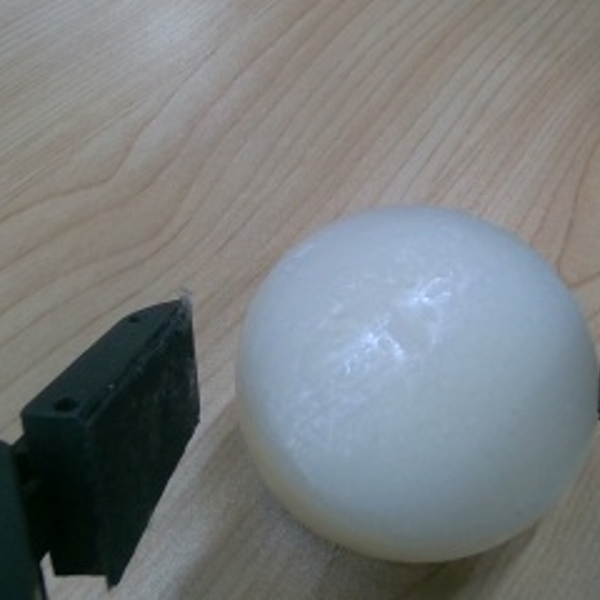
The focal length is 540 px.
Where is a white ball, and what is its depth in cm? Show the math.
Pixel: (418, 368)
Endpoints: (417, 208), (417, 561)
Apparent span = 561 − 208 = 353 px
Actual span ≈ 6.4 cm
Depth = focal length × actual span / apparent span = 540 × 6.4 / 353 = 9.8 cm
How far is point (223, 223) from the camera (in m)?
0.146
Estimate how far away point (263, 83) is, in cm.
16.8
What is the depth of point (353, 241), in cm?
10.3
